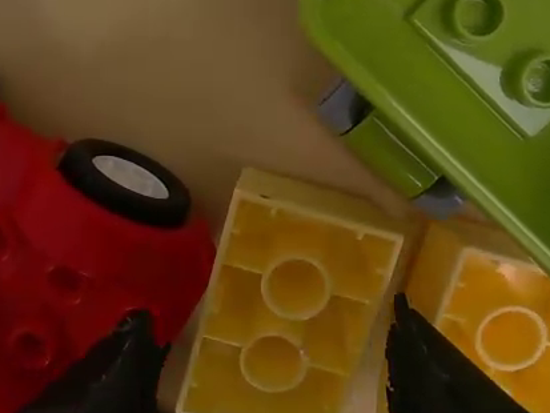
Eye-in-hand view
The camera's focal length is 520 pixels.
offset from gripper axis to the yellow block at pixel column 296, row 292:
0.5 cm right, then 0.6 cm up
